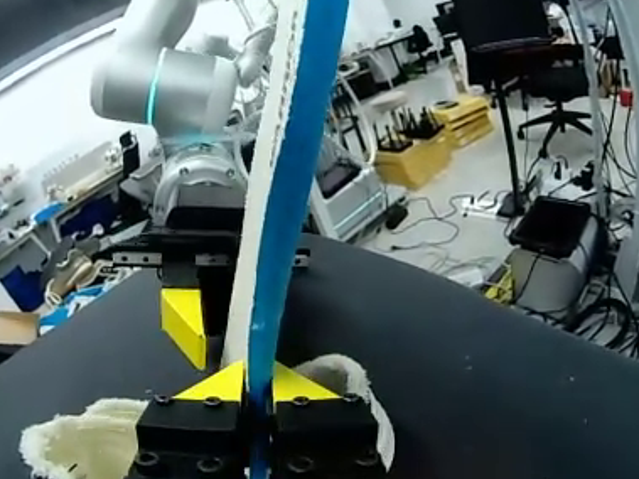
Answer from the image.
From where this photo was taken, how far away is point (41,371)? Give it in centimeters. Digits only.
35.3
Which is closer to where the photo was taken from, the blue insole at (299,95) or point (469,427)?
blue insole at (299,95)
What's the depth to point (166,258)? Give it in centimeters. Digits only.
21.5
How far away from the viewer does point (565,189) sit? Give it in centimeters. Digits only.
94.8
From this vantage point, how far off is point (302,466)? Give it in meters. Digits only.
0.067
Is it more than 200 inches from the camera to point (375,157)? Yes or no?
no
